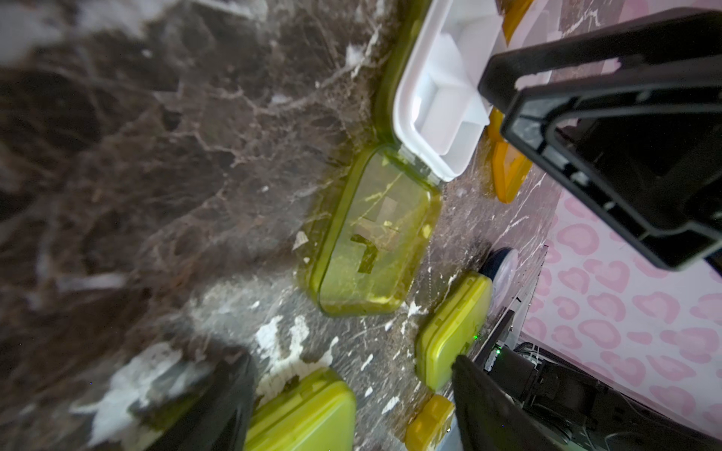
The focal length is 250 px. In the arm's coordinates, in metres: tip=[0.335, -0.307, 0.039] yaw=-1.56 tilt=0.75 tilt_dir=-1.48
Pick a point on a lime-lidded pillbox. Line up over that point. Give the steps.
Lime-lidded pillbox: at (445, 340)
Spot straight below the gripper: (311, 325)
Gap right in the image ≈ 0.106 m
Gap up in the image ≈ -0.072 m
Image right, in the arm's axes = (cos(yaw), sin(yaw)) = (cos(-1.56), sin(-1.56)) = (0.011, -1.000)
Image up, in the arm's axes = (-sin(yaw), cos(yaw)) = (1.000, 0.011)
Move = gap right · image right + gap up · image up = 0.106 · (0.011, -1.000) + (-0.072) · (1.000, 0.011) = (-0.071, -0.107) m
Target = tip + move = (0.335, -0.307) + (-0.071, -0.107) = (0.264, -0.414) m
Distance to move = √((-0.071)² + (-0.107)²) = 0.128 m
Lined up before the move (within 0.02 m)? 0.128 ≥ 0.02, so no
